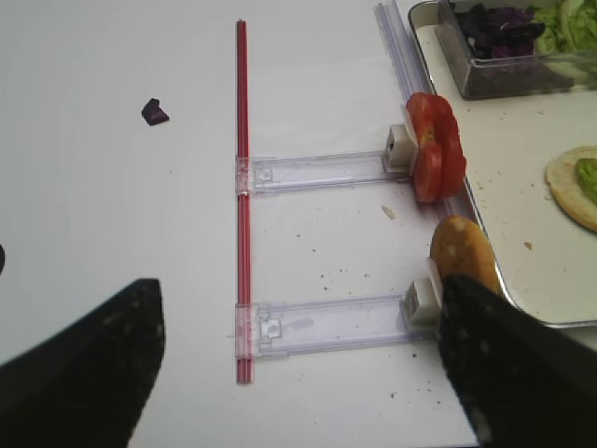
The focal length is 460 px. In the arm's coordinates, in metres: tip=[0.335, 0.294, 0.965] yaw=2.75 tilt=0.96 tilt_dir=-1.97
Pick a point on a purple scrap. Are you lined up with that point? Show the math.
Purple scrap: at (156, 112)
Spot straight below the gripper: (298, 424)
Error right in the image ≈ -0.140 m
Error up in the image ≈ 0.285 m
Image right, in the arm's axes = (cos(yaw), sin(yaw)) = (cos(2.75), sin(2.75)) = (-0.924, 0.382)
Image up, in the arm's axes = (-sin(yaw), cos(yaw)) = (-0.382, -0.924)
Move = error right × image right + error up × image up = -0.140 × (-0.924, 0.382) + 0.285 × (-0.382, -0.924) = (0.020, -0.317) m
Goal = tip + move = (0.335, 0.294) + (0.020, -0.317) = (0.355, -0.023) m
Length of the move = √(0.020² + (-0.317)²) = 0.318 m
Lined up (within 0.02 m)? 0.318 ≥ 0.02, so no
